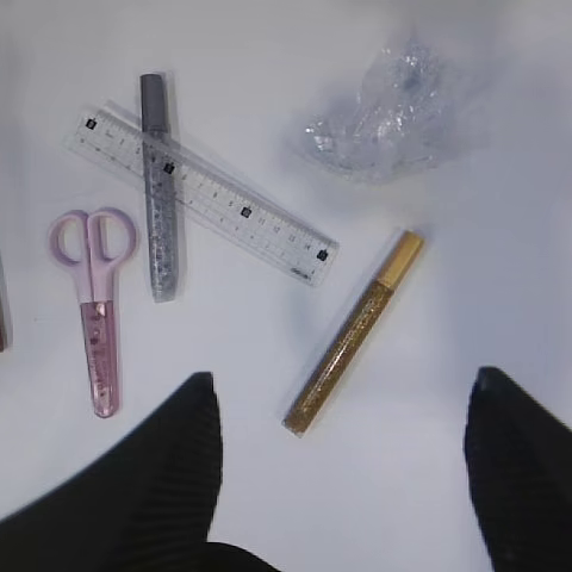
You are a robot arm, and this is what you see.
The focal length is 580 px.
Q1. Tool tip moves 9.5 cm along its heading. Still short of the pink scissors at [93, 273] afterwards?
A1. Yes.

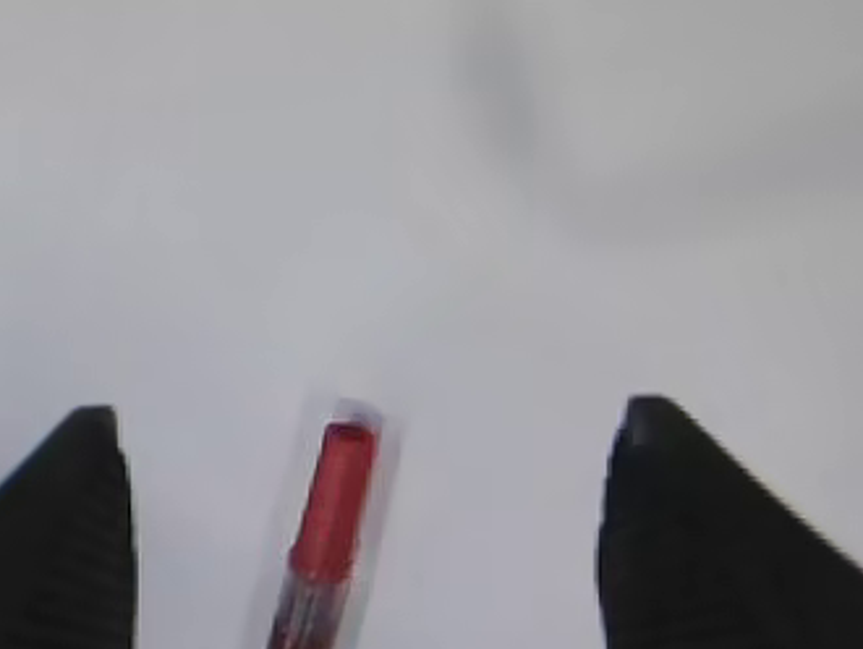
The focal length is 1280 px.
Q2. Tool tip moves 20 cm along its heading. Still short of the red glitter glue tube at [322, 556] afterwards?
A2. No.

